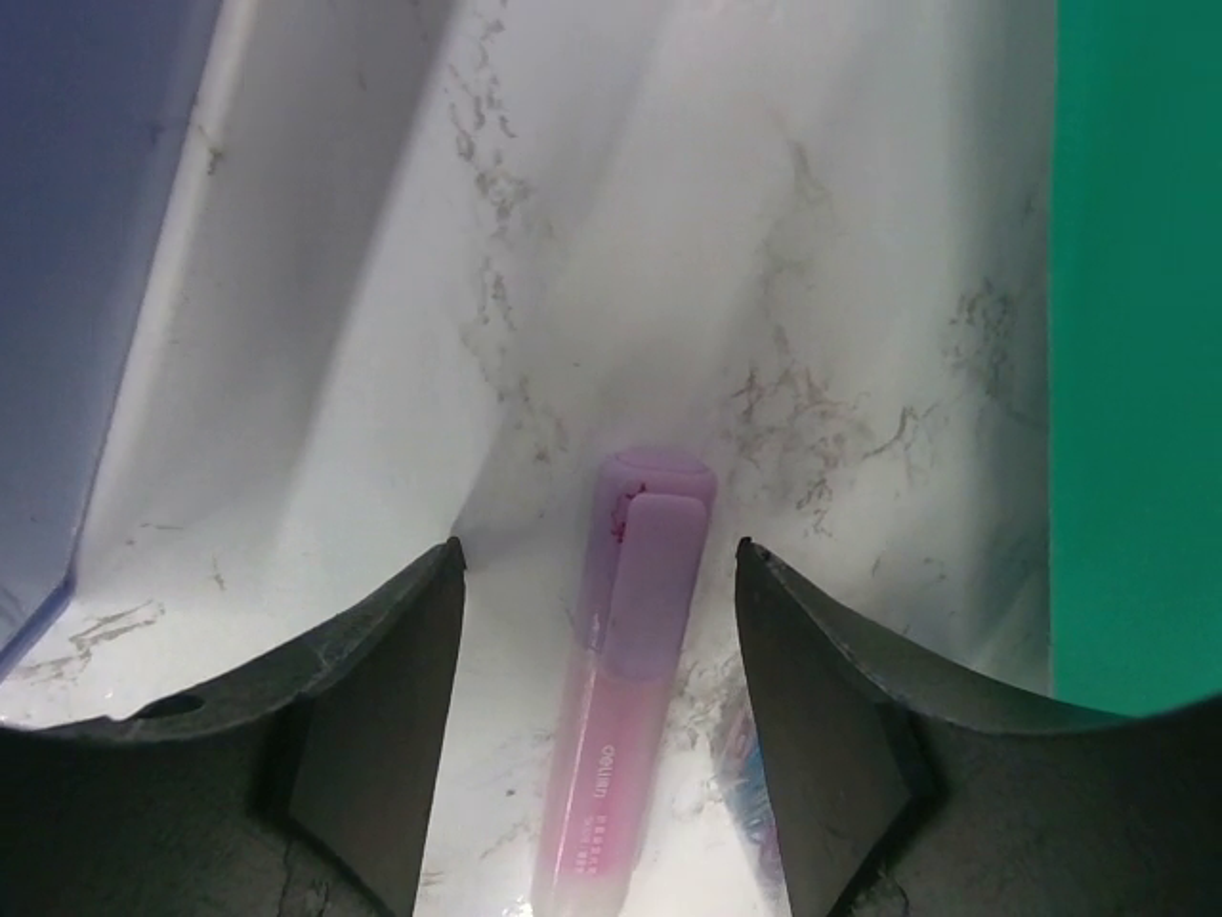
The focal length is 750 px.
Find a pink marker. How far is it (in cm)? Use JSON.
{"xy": [655, 495], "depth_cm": 14.1}
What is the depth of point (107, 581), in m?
0.143
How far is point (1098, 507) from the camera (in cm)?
13.1
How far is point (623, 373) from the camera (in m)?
0.146
